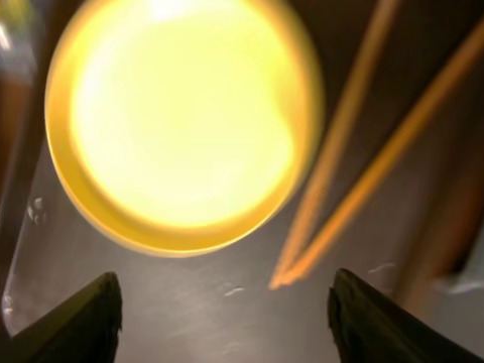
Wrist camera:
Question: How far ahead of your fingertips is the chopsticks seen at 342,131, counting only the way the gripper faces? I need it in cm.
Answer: approximately 13.4cm

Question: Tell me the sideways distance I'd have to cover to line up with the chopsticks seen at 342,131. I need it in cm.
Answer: 7.8cm to the right

